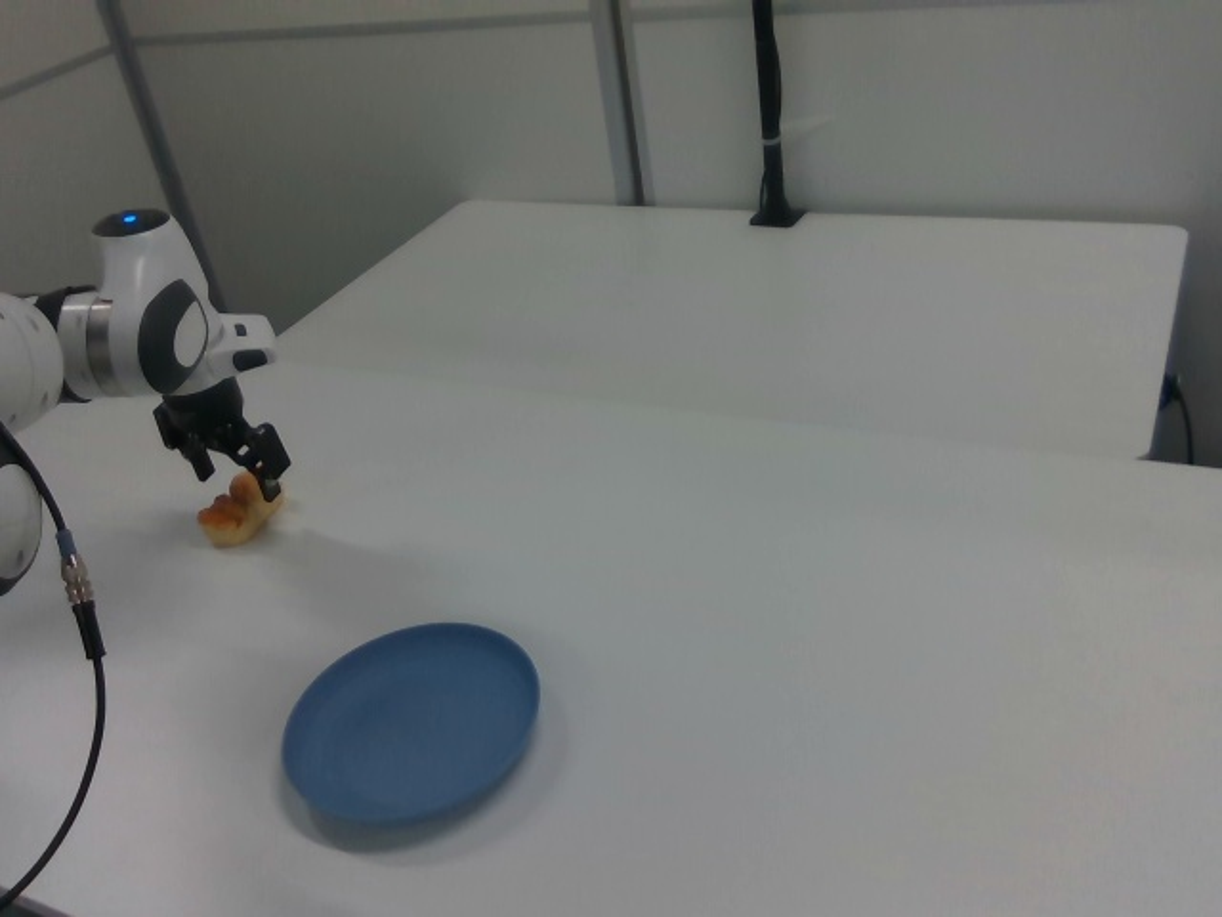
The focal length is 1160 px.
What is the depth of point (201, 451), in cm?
130.5
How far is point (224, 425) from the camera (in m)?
1.213
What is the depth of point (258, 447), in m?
1.220
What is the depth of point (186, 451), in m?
1.290
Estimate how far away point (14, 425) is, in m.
0.810
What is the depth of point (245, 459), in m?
1.247
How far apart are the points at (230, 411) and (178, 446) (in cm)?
12.6
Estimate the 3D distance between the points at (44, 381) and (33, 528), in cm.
16.2
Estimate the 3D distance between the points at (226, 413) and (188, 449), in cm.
11.0
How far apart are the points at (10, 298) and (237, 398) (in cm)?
40.7
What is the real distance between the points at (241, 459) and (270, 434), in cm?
4.6
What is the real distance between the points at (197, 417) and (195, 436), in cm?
5.8
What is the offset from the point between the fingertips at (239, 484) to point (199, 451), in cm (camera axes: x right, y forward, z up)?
-4.2, -0.9, 3.7
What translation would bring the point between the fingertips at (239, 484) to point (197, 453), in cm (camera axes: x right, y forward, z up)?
-4.4, -1.1, 3.5
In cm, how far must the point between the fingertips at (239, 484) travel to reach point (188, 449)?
6.8
